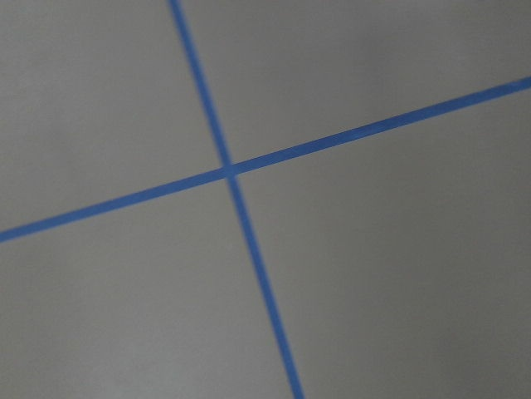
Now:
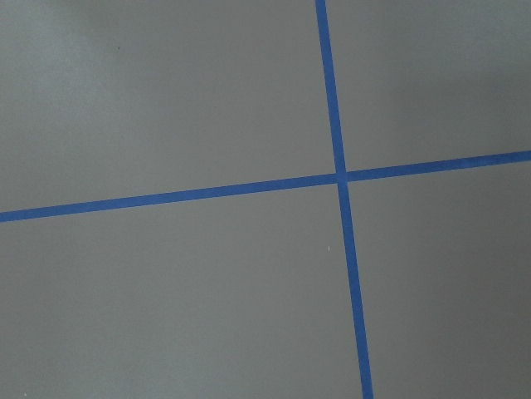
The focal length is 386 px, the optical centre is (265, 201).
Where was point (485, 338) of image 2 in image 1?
[439, 304]
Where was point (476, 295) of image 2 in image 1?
[429, 262]
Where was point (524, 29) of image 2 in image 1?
out of view
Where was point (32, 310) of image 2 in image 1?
out of view
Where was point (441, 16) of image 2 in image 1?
out of view
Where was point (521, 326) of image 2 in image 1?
[475, 289]
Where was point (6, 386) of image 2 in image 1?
out of view
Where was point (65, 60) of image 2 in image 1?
out of view
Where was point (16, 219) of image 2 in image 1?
out of view
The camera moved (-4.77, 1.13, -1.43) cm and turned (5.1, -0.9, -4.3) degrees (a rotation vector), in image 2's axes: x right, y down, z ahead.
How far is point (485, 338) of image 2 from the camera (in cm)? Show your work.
Match in image 1: (439, 304)
Lens distortion: small
With the camera's turn undone = (439, 304) rotated by (-5.1, 0.9, 4.3) degrees = (442, 356)
Shift in x = 442 − 485 = -43 px
Pixels from centre = 442 − 265 = 177 px
Depth = (focal length × move right − pixels from centre × move ahead) / shift = (386 × (-4.77) − 177 × (-1.43)) / (-43) = (-1841.22 − (-253.11)) / (-43) = -1588.11 / (-43) = 36.9 cm
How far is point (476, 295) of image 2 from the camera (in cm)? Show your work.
Match in image 1: (429, 262)
Lens distortion: small
With the camera's turn undone = (429, 262) rotated by (-5.1, 0.9, 4.3) degrees = (433, 311)
Shift in x = 433 − 476 = -43 px
Pixels from centre = 433 − 265 = 168 px
Depth = (focal length × move right − pixels from centre × move ahead) / shift = (386 × (-4.77) − 168 × (-1.43)) / (-43) = (-1841.22 − (-240.24)) / (-43) = -1600.98 / (-43) = 37.2 cm
